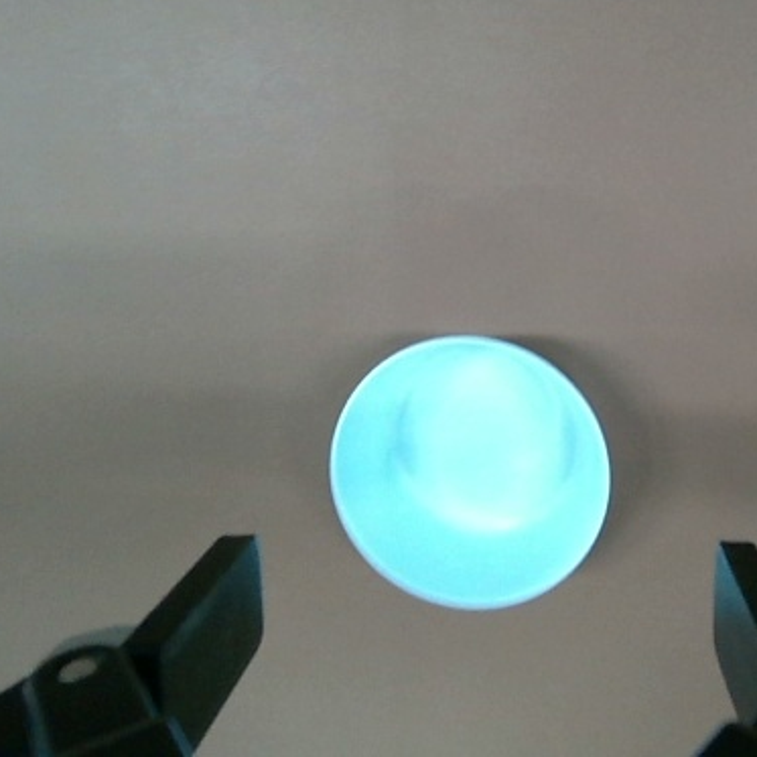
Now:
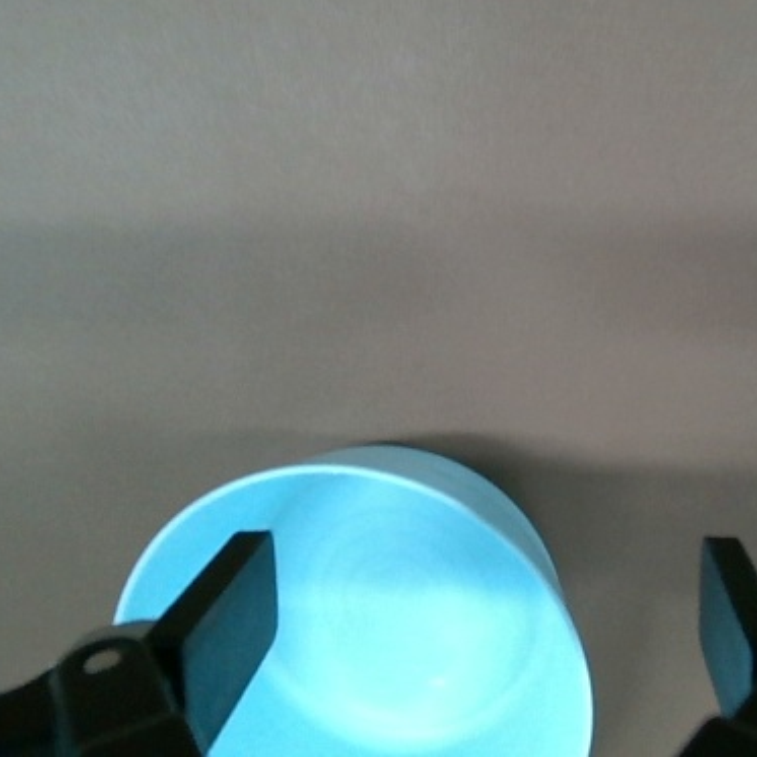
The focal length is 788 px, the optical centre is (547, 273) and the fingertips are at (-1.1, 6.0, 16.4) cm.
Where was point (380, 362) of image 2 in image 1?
[485, 291]
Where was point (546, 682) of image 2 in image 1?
[583, 481]
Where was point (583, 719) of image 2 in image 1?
[602, 509]
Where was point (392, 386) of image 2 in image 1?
[492, 305]
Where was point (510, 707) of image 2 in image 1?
[558, 502]
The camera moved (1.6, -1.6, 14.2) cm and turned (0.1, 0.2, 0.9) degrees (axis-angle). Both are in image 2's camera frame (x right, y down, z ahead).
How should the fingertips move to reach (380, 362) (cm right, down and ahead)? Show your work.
Match in image 1: (485, 291)
Lens distortion: small
With the camera's turn undone = (485, 291) rotated by (-0.1, -0.2, -0.9) degrees = (483, 293)
Disparity in x = 483 − 380 = 103 px
Pixels from centre = 483 − 547 = -64 px
Depth = (focal length × move right − pixels from centre × move ahead) ÷ disparity = (788 × 1.6 − (-64) × 14.2) ÷ 103 = (1260.8 − (-908.8)) ÷ 103 = 2169.6 ÷ 103 = 21.1 cm
Right of the camera = (x − centre x) × depth ÷ focal length = (380 − 547) × 21.1 ÷ 788 = -4.5 cm
Down from the camera = (y − centre y) × depth ÷ focal length = (362 − 273) × 21.1 ÷ 788 = 2.4 cm
Offset = (right, down, depth) − fingertips = (-4.5, 2.4, 21.1) − (-1.1, 6.0, 16.4) = (-3.4, -3.6, 4.7) cm
Between the fingers? no
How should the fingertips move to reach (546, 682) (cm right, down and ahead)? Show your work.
Match in image 1: (583, 481)
Lens distortion: small
With the camera's turn undone = (583, 481) rotated by (-0.1, -0.2, -0.9) degrees = (584, 482)
Disparity in y = 482 − 682 = -200 px
Pixels from centre = 482 − 273 = 209 px
Depth = (focal length × move down − pixels from centre × move ahead) ÷ disparity = (788 × (-1.6) − 209 × 14.2) ÷ (-200) = (-1260.8 − 2967.8) ÷ (-200) = -4228.6 ÷ (-200) = 21.1 cm
Right of the camera ≈ 0.0 cm
Down from the camera ≈ 11.1 cm
Offset = (right, down, depth) − fingertips = (0.0, 11.1, 21.1) − (-1.1, 6.0, 16.4) = (1.1, 5.1, 4.7) cm
Between the fingers? no
